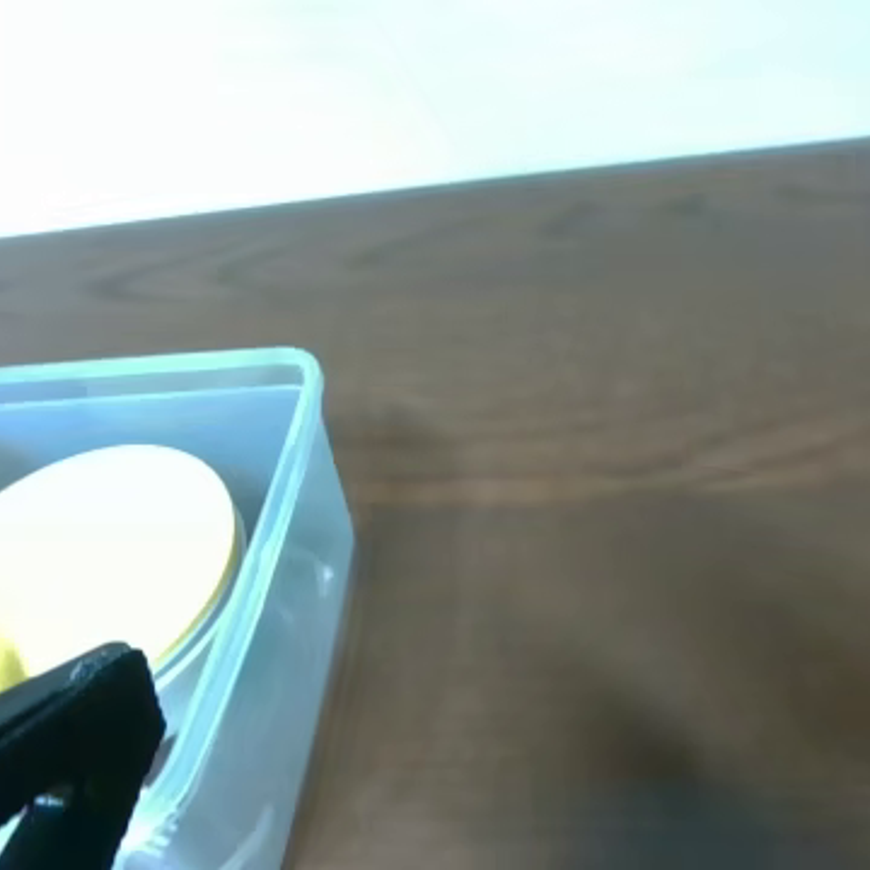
[INFO] the container at x=228, y=407 offset from gripper (L/R): 12 cm left
[INFO] axial distance tip to the container at x=228, y=407: 22 cm
